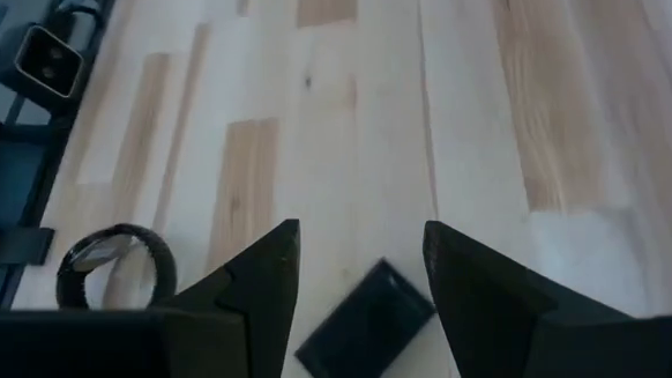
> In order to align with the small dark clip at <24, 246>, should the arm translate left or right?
Should be left.
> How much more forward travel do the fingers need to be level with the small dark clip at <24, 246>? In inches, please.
Still 4.9 inches.
